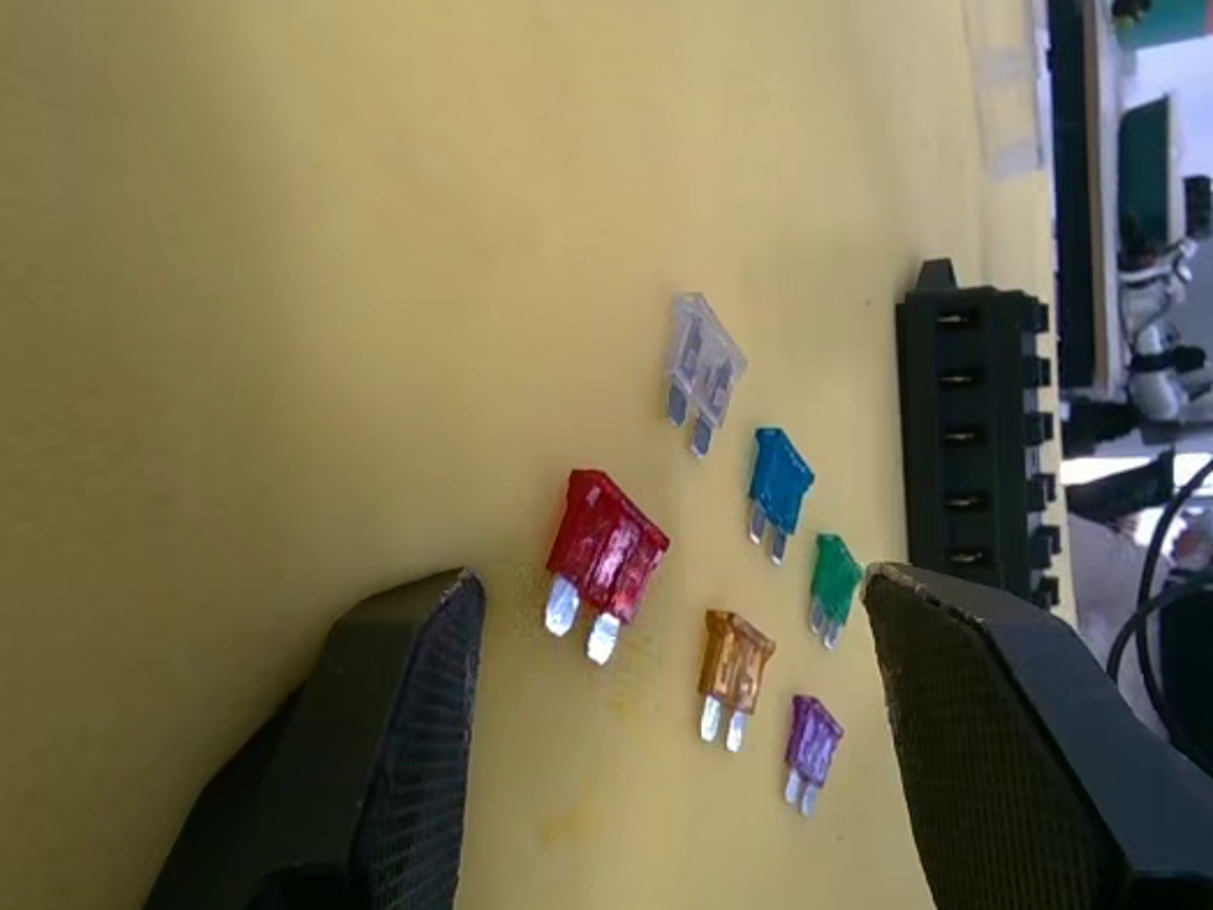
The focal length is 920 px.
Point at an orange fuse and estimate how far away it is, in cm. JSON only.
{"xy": [739, 651], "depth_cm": 15.0}
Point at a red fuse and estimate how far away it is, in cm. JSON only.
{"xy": [612, 547], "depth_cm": 11.8}
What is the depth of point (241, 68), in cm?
7.5
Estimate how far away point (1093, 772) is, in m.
0.060
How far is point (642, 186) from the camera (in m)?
0.120
